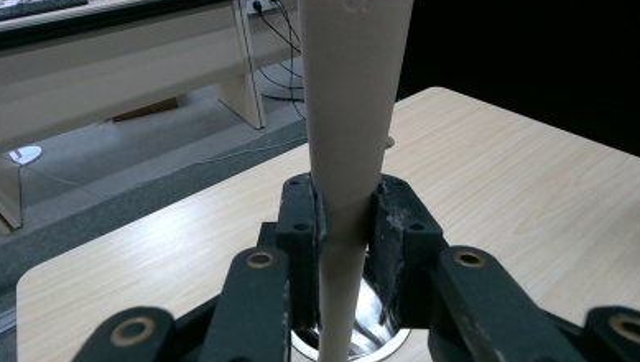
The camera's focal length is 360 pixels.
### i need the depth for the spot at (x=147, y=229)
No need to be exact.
about 48 cm

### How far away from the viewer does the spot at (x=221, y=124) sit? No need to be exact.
about 185 cm

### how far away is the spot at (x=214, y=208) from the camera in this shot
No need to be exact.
about 50 cm

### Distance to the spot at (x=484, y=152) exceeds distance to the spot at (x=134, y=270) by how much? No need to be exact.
about 15 cm

